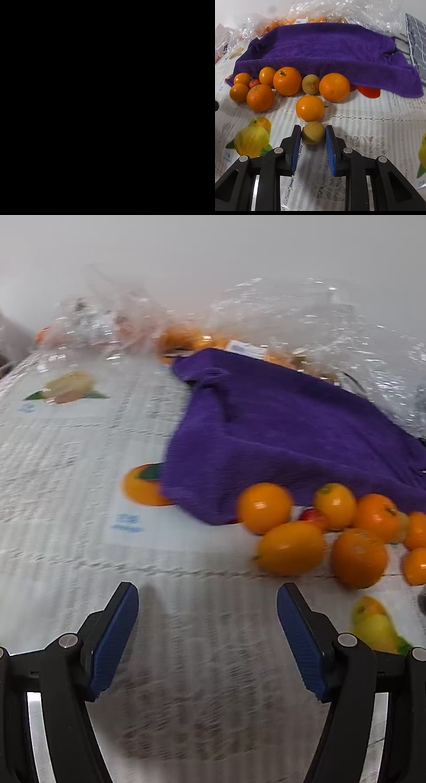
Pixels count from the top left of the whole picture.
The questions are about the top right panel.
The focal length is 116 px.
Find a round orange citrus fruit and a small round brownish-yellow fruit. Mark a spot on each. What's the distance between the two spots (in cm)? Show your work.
Round orange citrus fruit: at (310, 108), depth ~ 12.4 cm
Small round brownish-yellow fruit: at (313, 133), depth ~ 11.2 cm
Gap in the image plane ~ 2.4 cm
Depth gap = 12.4 - 11.2 = 1.2 cm
Total distance = sqrt(gap in the image plane**2 + depth gap**2) = sqrt(2.4**2 + 1.2**2) = 2.7 cm
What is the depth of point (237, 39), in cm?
32.1
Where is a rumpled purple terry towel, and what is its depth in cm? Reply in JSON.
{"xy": [326, 46], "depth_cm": 24.6}
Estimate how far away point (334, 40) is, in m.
0.263
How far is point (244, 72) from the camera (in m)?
0.195
